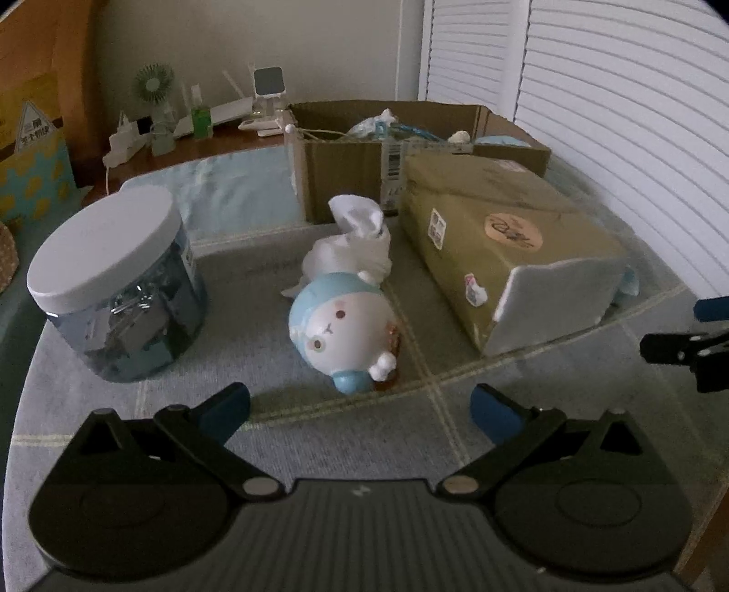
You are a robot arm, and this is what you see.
From the lens, the spot at pixel [476, 553] is about 4.0 centimetres away.
Of the spot at pixel [434, 68] and the spot at pixel [240, 223], the one nearer the lens is the spot at pixel [240, 223].
The spot at pixel [353, 150] is at a depth of 21.4 centimetres.
Measured from the camera, the spot at pixel [140, 171] is 51.6 centimetres away.
Straight-line distance, the spot at pixel [434, 68] to the spot at pixel [476, 553]: 94.8 centimetres.
